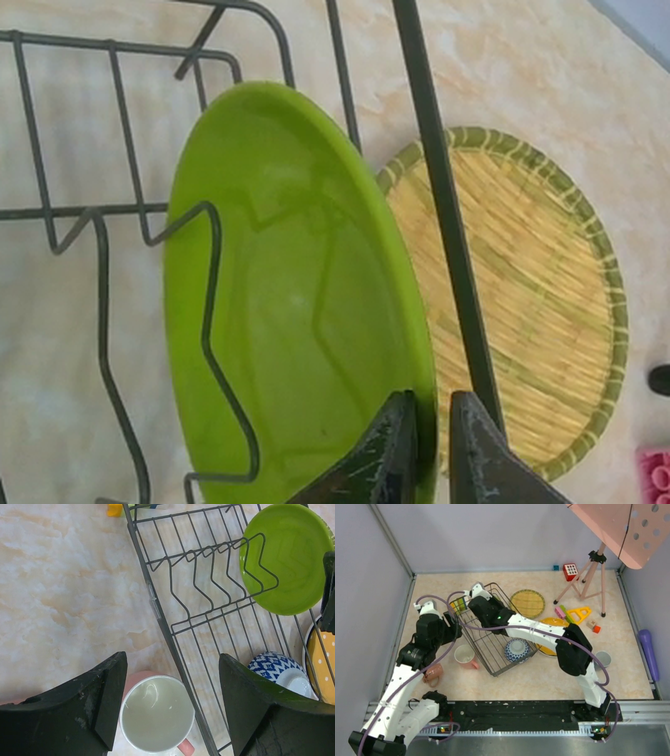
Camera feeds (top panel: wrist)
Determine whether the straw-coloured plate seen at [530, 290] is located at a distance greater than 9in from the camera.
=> Yes
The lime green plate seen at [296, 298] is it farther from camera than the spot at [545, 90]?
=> No
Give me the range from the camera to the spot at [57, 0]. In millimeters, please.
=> 300mm
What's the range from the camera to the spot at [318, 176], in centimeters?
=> 19.1cm
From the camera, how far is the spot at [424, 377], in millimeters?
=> 144mm
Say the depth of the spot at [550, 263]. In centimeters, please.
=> 38.0cm
